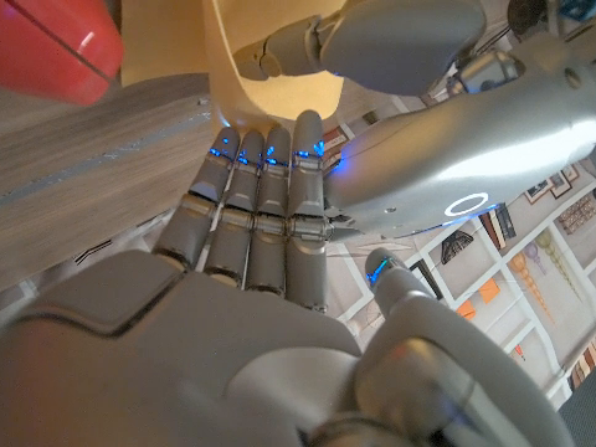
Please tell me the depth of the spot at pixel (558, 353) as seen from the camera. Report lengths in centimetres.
74.0
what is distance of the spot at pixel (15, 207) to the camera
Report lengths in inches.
9.7
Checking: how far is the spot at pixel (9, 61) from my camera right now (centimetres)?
9.1
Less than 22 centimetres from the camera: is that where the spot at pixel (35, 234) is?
No.
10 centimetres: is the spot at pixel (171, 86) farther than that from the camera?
Yes.
